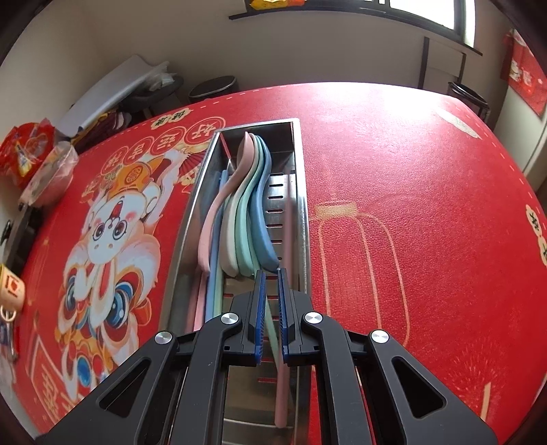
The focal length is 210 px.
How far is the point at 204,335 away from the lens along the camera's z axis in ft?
0.220

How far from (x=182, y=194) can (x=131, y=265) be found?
101 millimetres

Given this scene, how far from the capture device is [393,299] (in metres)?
0.136

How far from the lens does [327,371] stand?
2.02 inches

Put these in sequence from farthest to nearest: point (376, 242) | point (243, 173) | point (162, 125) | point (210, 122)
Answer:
point (162, 125) → point (210, 122) → point (243, 173) → point (376, 242)

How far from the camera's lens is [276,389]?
4.57 inches

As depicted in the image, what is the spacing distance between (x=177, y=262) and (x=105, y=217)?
8.26 inches

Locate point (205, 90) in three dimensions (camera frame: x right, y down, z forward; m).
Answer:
(-0.295, -0.636, 0.802)

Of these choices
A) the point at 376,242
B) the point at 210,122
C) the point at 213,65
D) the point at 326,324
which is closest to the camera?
the point at 326,324

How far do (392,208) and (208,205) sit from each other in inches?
6.80

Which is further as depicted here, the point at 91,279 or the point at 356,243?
the point at 91,279

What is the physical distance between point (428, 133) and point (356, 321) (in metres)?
0.291

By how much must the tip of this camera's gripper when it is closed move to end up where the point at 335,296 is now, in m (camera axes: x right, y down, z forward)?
(0.048, 0.015, 0.017)

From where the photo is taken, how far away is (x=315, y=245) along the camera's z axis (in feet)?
0.563

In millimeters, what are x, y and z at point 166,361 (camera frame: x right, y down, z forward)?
(-34, 45, 54)

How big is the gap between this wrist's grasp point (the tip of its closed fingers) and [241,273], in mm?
41

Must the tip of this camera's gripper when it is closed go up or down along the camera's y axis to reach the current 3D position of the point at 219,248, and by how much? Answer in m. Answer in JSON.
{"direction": "up", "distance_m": 0.020}

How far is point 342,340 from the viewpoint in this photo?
0.210ft

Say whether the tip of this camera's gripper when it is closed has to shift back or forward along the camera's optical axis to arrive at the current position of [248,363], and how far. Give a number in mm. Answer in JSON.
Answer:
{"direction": "back", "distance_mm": 64}

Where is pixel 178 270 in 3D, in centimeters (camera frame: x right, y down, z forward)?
(-6.4, 3.0, 13.6)

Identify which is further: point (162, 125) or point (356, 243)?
point (162, 125)

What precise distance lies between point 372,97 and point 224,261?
0.372m

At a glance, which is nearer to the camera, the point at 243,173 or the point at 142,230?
the point at 243,173

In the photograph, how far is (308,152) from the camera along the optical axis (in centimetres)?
23.4

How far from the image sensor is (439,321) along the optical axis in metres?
0.115

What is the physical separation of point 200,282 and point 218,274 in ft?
0.055

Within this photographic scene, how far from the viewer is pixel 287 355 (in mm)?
65
